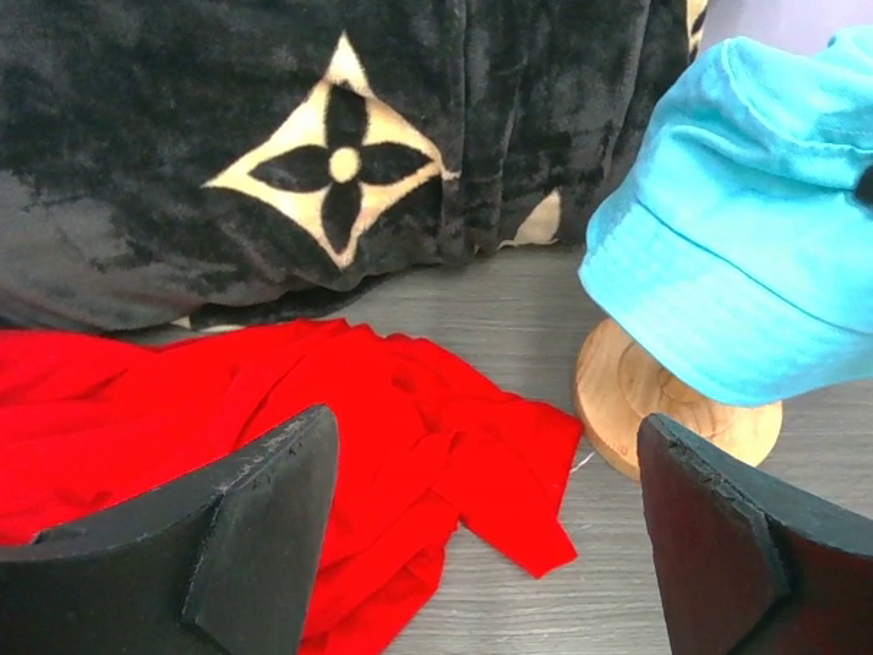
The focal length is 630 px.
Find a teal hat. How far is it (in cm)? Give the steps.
Pixel: (785, 295)
Opposite edges: (776, 50), (810, 391)
Apparent span = sqrt((810 - 776)^2 + (391 - 50)^2) = 343 px
Physical span ≈ 13.9 cm
Distance = focal length * physical span / apparent span = 630 * 13.9 / 343 = 25.5 cm
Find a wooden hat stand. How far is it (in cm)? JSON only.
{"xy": [628, 389], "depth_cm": 44.9}
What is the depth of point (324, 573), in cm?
35.0
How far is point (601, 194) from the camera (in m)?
0.479
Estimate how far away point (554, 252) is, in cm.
55.0
